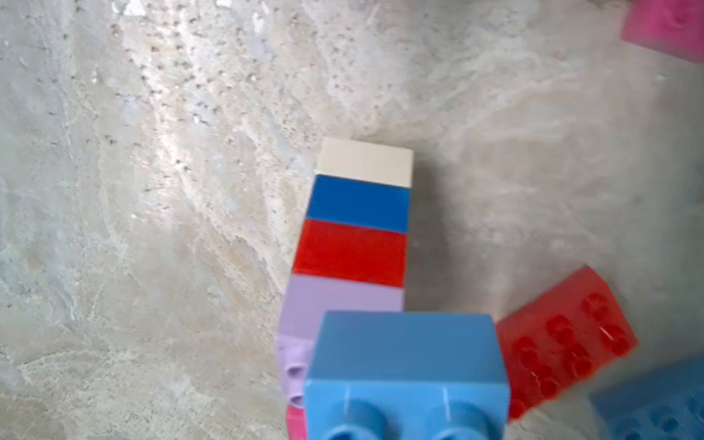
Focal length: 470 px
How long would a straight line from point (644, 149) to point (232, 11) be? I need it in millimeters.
About 157 mm.
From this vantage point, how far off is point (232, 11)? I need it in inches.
About 6.9 in.
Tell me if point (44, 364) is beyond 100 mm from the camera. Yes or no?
Yes.
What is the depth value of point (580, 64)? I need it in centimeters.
About 16.6 cm.
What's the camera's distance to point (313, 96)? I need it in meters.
About 0.180 m.
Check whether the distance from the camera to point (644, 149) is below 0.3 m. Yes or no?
Yes.
